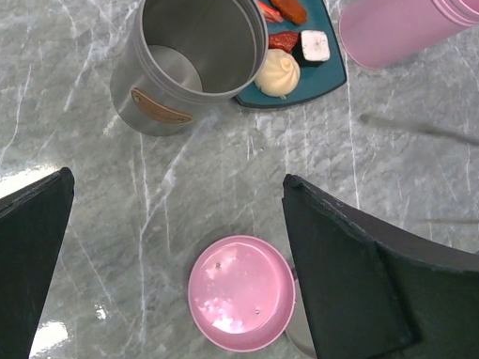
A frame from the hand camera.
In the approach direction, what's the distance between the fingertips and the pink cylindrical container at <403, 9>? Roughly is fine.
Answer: Approximately 31 cm.
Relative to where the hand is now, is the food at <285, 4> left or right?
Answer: Hmm, right.
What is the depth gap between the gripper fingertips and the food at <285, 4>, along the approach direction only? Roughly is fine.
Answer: It's 35 cm.
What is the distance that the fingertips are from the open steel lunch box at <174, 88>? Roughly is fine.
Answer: Distance is 13 cm.
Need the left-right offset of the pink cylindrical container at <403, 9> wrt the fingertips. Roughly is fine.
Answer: 25 cm right, roughly.
